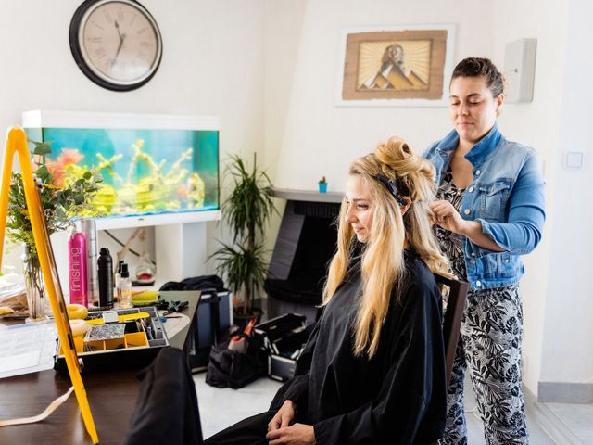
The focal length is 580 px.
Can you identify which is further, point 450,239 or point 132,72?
point 132,72

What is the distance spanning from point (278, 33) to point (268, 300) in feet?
6.27

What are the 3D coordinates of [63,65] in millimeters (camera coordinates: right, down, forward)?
(-1333, -899, 3342)

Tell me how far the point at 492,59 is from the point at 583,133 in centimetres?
103

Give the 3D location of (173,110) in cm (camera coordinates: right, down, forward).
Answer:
(-81, -73, 384)

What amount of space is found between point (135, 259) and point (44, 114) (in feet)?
4.01

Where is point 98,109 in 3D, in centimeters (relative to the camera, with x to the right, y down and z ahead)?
(-118, -67, 349)

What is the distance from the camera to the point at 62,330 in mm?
1079

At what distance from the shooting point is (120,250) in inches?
147

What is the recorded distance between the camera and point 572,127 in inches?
103

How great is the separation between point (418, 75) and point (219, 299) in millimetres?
1803

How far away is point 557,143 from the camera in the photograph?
2.64 metres

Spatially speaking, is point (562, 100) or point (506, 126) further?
point (506, 126)

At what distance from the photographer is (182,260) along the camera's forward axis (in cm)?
374

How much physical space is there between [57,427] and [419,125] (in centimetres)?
292

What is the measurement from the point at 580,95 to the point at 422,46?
117 centimetres

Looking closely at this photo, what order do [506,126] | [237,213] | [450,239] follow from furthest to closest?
[237,213]
[506,126]
[450,239]

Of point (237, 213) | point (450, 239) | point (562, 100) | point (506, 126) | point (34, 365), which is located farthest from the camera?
point (237, 213)

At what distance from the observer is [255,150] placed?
4.33m

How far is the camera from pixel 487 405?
1802 mm

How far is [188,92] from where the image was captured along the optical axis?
3.90 meters

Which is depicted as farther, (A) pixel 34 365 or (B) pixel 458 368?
(B) pixel 458 368

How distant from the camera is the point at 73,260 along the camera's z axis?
180cm
